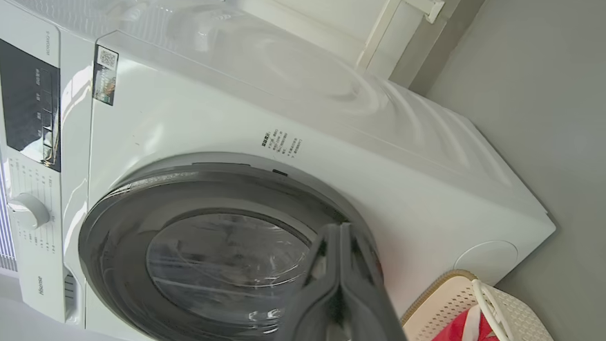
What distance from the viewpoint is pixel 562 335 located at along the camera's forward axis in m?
0.45

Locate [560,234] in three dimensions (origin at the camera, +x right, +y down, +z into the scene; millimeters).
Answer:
(408, 101, 507)

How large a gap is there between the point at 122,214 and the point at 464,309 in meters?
0.55

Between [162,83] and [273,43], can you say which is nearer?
[162,83]

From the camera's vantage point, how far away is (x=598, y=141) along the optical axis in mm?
499

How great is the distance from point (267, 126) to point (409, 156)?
0.646 ft

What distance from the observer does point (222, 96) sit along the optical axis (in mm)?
404

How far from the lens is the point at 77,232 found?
1.763 feet

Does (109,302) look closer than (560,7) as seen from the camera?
Yes

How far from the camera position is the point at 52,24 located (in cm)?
37.9

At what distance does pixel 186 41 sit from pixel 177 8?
5.36 inches

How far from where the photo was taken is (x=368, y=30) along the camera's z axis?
121.5cm

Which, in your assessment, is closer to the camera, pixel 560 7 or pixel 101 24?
pixel 101 24

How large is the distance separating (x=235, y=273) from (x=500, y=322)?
0.41 meters

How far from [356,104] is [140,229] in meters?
0.37

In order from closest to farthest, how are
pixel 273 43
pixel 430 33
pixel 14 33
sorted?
pixel 14 33 < pixel 273 43 < pixel 430 33

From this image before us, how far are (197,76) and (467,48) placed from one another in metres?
0.94

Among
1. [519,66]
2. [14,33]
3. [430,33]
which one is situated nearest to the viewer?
[14,33]

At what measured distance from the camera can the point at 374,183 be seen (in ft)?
1.50

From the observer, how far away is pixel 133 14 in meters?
0.47

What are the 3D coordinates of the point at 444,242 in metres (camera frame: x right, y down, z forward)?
(0.218, 0.111, 0.510)

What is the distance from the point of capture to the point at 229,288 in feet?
1.99

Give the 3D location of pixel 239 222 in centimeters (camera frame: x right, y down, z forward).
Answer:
(-9.4, 7.6, 50.4)
